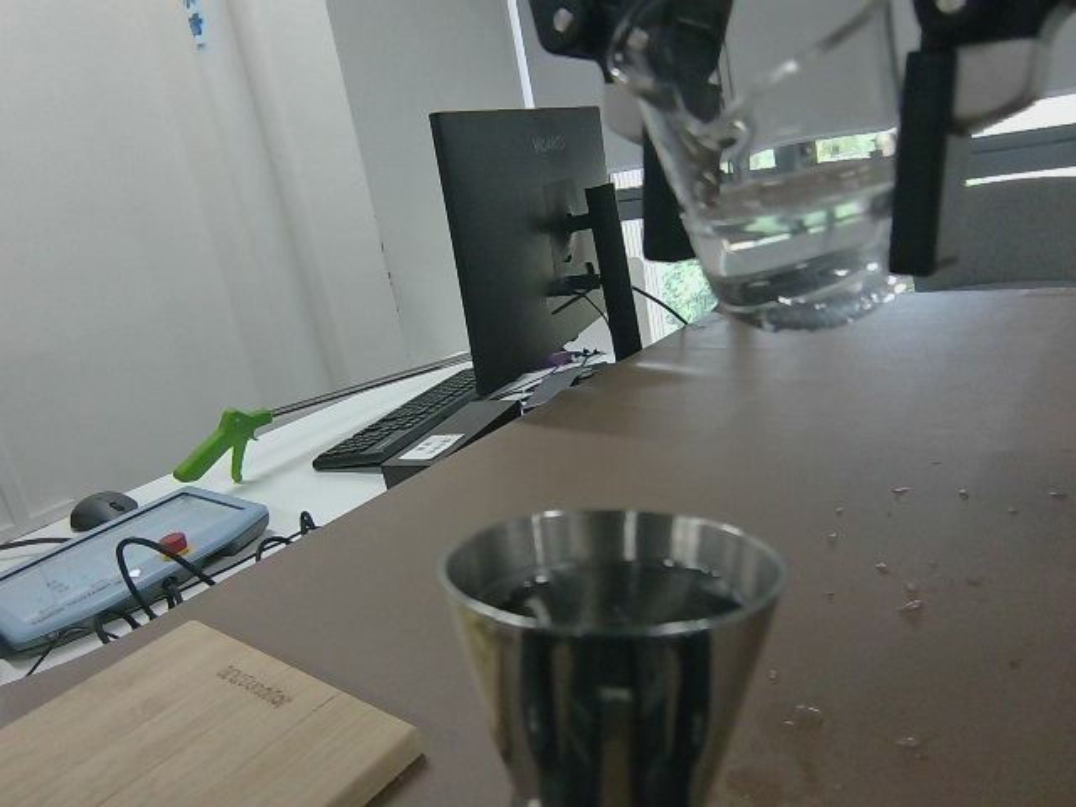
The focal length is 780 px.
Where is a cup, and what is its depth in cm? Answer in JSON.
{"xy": [779, 167], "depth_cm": 11.7}
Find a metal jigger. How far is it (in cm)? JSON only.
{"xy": [611, 626], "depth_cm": 17.0}
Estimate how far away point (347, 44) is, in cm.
217.7
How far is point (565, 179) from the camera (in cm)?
110.0
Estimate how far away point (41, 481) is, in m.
2.24
